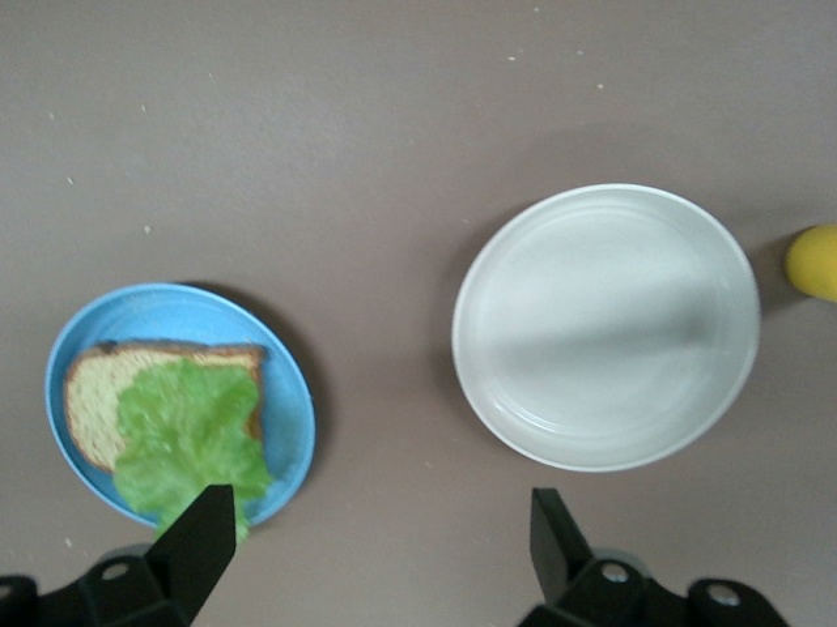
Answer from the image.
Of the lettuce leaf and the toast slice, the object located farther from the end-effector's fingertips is the toast slice.
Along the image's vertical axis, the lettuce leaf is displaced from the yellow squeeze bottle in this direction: down.
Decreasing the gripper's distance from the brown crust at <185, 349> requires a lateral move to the left.
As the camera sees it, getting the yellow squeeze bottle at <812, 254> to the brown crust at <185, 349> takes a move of 41 cm left, 6 cm down and 5 cm forward.
